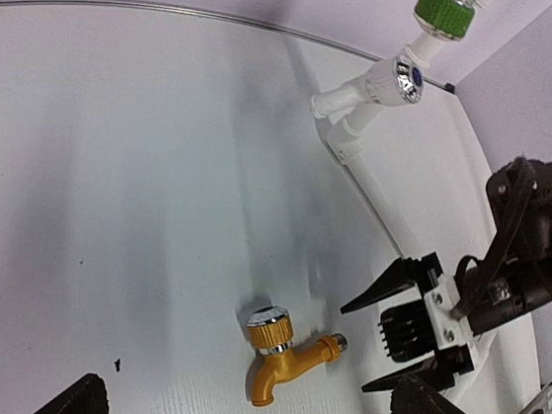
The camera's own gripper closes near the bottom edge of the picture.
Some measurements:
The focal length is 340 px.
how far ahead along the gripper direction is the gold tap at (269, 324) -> ~15.0cm
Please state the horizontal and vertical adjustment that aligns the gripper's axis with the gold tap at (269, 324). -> right: 1.3cm / down: 10.7cm
